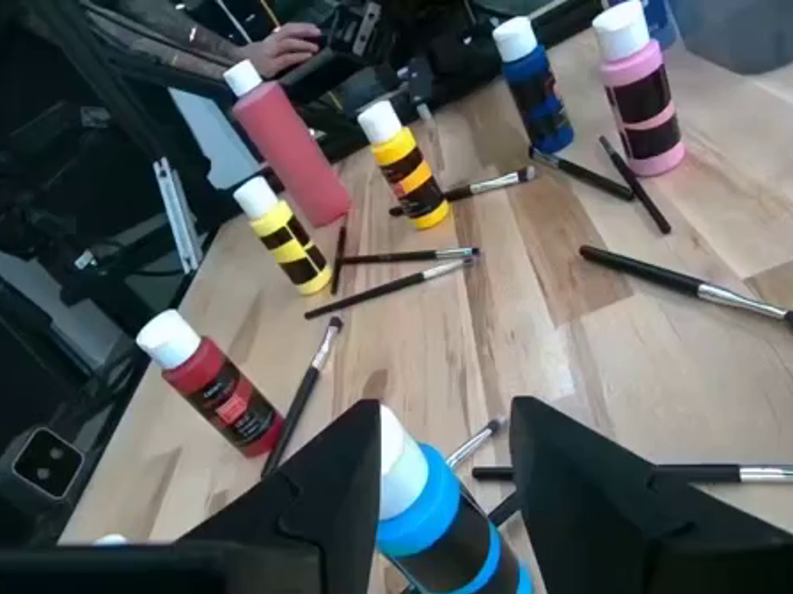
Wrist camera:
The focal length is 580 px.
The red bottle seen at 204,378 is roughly 31 millimeters across.
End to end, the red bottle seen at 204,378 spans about 102 millimeters.
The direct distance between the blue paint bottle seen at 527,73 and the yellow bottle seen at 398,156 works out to 111 millimeters.
